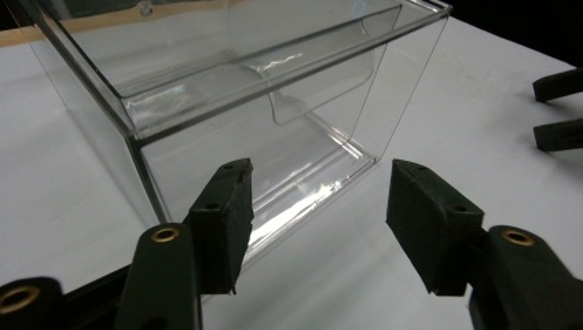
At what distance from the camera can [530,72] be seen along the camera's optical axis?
13.94 inches

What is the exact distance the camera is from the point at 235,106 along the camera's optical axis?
80 millimetres

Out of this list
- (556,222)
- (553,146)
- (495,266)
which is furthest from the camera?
(553,146)

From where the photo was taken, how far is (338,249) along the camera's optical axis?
17.7 centimetres

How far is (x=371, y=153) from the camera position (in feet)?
0.732

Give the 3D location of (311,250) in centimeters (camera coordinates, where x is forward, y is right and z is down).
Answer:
(17.4, 1.2, 5.0)

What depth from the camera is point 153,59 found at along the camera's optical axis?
26.2 centimetres

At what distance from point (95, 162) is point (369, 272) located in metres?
0.189

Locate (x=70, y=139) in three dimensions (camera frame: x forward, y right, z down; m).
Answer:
(0.210, -0.156, -0.018)

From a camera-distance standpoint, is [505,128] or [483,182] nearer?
[483,182]

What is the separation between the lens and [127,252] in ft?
0.532

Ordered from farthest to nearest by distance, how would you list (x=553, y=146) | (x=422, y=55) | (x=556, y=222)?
(x=553, y=146) > (x=556, y=222) > (x=422, y=55)

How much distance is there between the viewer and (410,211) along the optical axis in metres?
0.087

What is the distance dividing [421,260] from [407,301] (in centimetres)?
9.7

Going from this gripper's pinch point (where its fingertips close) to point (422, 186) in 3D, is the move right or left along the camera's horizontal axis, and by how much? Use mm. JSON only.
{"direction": "right", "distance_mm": 26}

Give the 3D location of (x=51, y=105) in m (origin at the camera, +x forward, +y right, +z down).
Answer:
(0.231, -0.187, -0.047)

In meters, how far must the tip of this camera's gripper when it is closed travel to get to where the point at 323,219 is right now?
0.081

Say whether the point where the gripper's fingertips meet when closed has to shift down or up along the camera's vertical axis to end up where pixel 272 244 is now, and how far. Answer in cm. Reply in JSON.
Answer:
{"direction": "down", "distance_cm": 3.9}

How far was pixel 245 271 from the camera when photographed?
6.39 inches

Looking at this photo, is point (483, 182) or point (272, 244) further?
point (483, 182)

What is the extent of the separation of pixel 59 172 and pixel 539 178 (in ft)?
1.149

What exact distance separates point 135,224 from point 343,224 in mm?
124

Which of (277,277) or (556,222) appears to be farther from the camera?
(556,222)

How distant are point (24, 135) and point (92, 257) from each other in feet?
0.389

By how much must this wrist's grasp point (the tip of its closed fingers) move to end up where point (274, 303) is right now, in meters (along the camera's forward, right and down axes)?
(0.040, -0.019, 0.063)

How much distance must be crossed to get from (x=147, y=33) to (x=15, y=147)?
0.418ft

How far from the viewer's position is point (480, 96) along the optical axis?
30.6 centimetres
